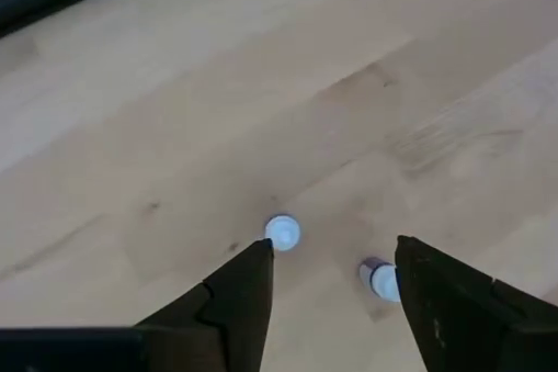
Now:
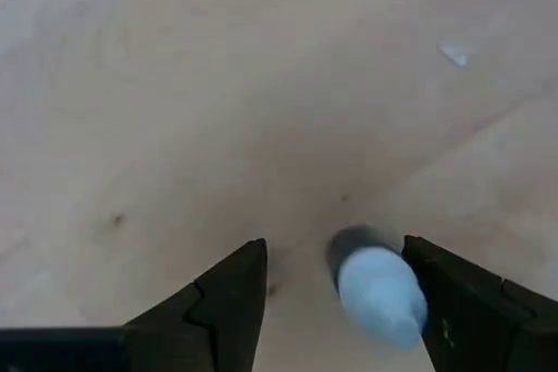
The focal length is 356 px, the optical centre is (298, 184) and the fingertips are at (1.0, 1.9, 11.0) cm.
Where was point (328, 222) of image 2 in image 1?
[266, 211]
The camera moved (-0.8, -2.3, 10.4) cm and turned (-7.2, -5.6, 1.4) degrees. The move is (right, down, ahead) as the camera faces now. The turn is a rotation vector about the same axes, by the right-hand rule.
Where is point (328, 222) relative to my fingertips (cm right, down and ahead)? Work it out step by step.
Same point in image 1: (266, 211)
Lens distortion: small
With the camera's turn undone = (266, 211) rotated by (7.2, 5.6, -1.4) degrees = (301, 166)
Parallax in y = 166 - 222 = -56 px
Pixels from centre = 166 - 184 = -18 px
Depth = (focal length · move down - pixels from centre · move ahead) / parallax = (356 · (-2.3) - (-18) · 10.4) / (-56) = (-818.8 - (-187.2)) / (-56) = -631.6 / (-56) = 11.3 cm
Right of the camera = (x - centre x) · depth / focal length = (328 - 298) · 11.3 / 356 = 1.0 cm
Down from the camera = (y - centre y) · depth / focal length = (222 - 184) · 11.3 / 356 = 1.2 cm
From the fingertips = (right, down, depth) - fingertips = (1.0, 1.2, 11.3) - (1.0, 1.9, 11.0) = (0.0, -0.7, 0.3) cm
Is that point where the fingertips would close? maybe
